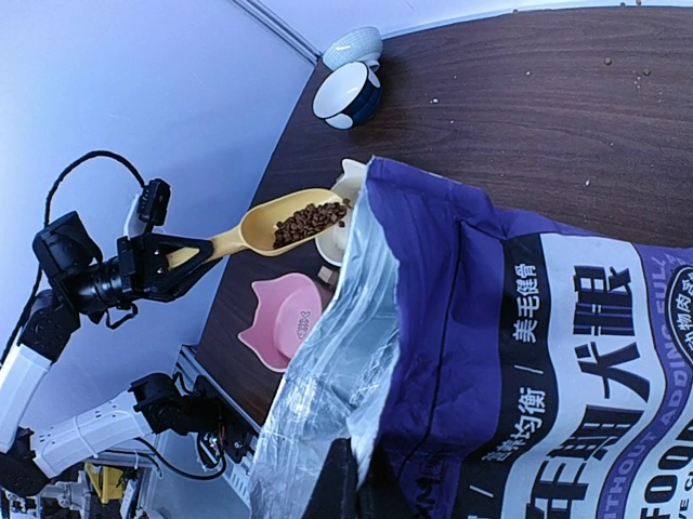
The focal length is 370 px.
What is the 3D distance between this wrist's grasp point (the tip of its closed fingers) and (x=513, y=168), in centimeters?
36.4

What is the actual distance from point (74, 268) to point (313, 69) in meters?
0.642

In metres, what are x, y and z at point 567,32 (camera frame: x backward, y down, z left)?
(-0.365, -0.298, -0.287)

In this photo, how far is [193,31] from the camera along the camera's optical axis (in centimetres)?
59.6

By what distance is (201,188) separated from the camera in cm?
68.4

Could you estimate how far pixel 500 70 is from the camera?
0.420m

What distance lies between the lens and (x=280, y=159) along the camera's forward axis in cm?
68.9

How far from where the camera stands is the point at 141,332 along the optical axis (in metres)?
0.653

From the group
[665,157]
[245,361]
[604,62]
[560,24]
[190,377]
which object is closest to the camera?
[665,157]

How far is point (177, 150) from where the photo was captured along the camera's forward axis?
0.634 metres

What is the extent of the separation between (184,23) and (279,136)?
335 millimetres

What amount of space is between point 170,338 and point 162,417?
284 mm

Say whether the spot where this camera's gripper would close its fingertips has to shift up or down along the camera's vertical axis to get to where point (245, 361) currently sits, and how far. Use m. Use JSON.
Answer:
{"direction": "down", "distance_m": 0.114}

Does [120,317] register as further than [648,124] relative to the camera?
Yes

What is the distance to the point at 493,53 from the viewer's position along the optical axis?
0.437m

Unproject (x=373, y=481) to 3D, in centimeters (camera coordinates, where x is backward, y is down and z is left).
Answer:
(-6.9, 4.9, -0.5)

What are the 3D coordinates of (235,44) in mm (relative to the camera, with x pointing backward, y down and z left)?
(-665, -452, 247)

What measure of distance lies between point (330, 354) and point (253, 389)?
0.440m

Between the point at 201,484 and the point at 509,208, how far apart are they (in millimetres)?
659

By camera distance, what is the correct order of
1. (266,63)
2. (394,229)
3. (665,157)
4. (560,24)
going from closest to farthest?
(394,229) → (665,157) → (560,24) → (266,63)

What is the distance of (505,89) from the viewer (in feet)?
1.339

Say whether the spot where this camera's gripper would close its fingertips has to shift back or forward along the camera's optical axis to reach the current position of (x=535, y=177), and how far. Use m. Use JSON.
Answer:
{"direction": "forward", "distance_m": 0.259}

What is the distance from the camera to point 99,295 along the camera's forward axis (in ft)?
1.185

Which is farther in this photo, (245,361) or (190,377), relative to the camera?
(190,377)

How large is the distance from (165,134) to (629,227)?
0.729 metres

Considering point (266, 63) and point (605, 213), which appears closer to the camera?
point (605, 213)

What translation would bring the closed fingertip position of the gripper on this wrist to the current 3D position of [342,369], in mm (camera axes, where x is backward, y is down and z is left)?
(-54, -9, 5)
